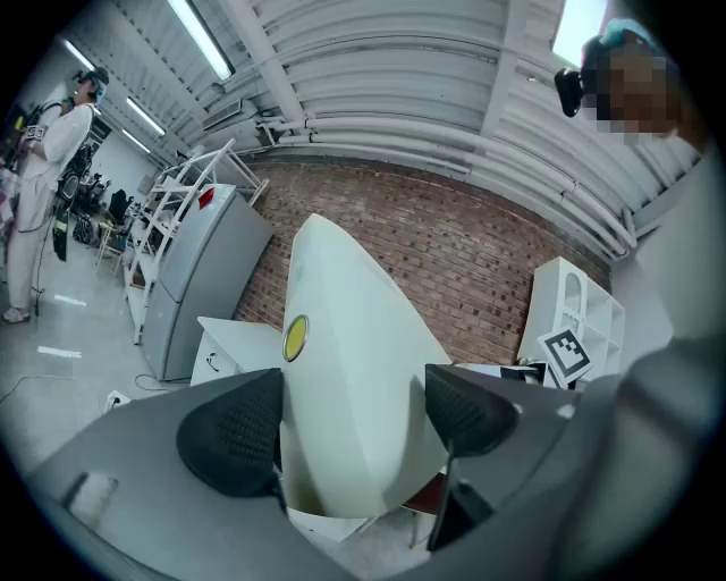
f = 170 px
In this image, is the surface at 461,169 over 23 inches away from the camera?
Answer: Yes.
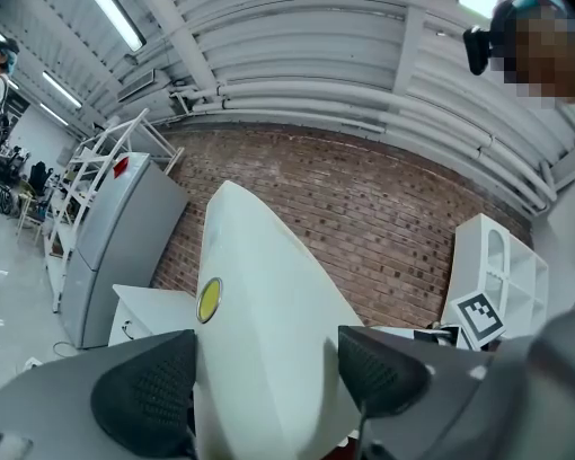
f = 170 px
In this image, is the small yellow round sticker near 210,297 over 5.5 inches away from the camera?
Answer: No.
